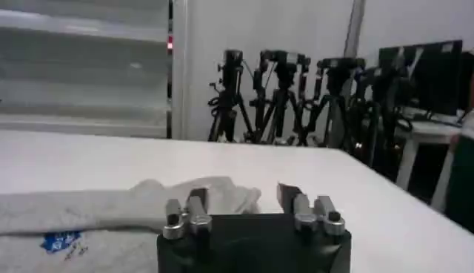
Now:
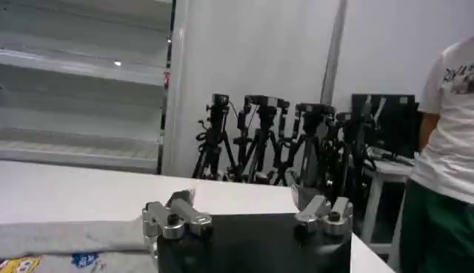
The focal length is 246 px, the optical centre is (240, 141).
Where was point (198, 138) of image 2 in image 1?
[210, 103]
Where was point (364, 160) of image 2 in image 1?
[398, 120]
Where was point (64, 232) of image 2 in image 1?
[39, 206]
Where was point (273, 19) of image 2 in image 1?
out of view
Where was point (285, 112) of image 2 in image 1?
[306, 70]
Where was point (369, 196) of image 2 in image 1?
[401, 160]
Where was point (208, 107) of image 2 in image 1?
[220, 67]
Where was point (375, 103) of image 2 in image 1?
[410, 55]
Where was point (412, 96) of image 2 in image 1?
[459, 42]
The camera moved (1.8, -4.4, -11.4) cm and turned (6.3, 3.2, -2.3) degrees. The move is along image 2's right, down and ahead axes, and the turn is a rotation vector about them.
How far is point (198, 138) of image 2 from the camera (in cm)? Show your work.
In image 1: (210, 103)
Lens distortion: small
Without the rotation = (210, 103) rotated by (-6.3, -3.2, 2.3) degrees = (197, 129)
Disparity in y = 129 - 138 = -9 px, too small to triangulate
Depth by eye ≈ 140.1 cm
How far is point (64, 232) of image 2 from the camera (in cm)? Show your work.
In image 1: (39, 206)
Lens distortion: small
Without the rotation = (39, 206) rotated by (-6.3, -3.2, 2.3) degrees = (4, 231)
Disparity in x = 4 - 64 = -60 px
Pixels from centre = 4 - 240 = -236 px
Depth = (focal length × move right - pixels from centre × move ahead) / disparity = (246 × 1.8 - (-236) × (-11.4)) / (-60) = (442.8 - 2690.4) / (-60) = -2247.6 / (-60) = 37.5 cm
